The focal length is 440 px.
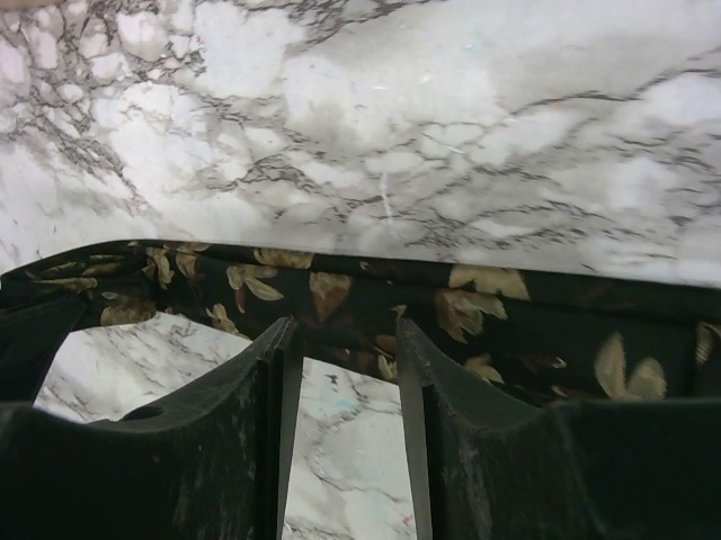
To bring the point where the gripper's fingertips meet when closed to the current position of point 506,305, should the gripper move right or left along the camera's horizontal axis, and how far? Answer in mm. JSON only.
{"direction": "right", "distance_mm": 61}

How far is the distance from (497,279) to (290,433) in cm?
9.5

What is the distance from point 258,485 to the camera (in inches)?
3.55

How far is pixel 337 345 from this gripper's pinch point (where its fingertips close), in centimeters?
5.9

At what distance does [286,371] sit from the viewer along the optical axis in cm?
11.9

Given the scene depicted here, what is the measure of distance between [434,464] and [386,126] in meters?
0.138

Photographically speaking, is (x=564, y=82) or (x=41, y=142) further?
(x=41, y=142)

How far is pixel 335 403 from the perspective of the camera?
0.221 meters

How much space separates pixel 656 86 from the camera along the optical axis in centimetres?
13.0

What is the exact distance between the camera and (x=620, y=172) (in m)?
0.140

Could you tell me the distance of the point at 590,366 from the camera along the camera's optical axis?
0.155 meters

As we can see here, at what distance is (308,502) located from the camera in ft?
0.815

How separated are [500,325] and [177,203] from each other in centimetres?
18.2

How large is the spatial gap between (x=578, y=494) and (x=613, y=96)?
142 millimetres

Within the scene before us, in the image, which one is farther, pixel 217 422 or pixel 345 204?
pixel 345 204

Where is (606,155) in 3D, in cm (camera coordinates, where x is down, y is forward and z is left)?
(-3.8, 14.1, -7.8)

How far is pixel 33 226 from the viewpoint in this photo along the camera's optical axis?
1.071ft

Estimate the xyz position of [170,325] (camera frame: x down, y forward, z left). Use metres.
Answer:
(0.033, 0.272, 0.120)

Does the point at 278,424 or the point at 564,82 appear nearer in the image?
the point at 278,424

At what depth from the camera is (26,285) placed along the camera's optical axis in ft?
0.690

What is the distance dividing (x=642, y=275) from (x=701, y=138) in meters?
0.044

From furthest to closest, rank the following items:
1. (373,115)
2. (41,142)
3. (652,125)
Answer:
1. (41,142)
2. (373,115)
3. (652,125)

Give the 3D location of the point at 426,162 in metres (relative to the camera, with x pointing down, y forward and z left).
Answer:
(-0.043, 0.170, -0.024)

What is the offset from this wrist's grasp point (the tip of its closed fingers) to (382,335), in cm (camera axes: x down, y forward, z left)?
(0.8, 4.5, -1.4)

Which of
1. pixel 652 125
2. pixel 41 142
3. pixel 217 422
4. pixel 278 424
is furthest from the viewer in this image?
pixel 41 142

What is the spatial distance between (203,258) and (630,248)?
0.190 m

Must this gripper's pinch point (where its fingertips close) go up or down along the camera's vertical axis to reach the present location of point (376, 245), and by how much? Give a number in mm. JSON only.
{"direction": "up", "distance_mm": 31}
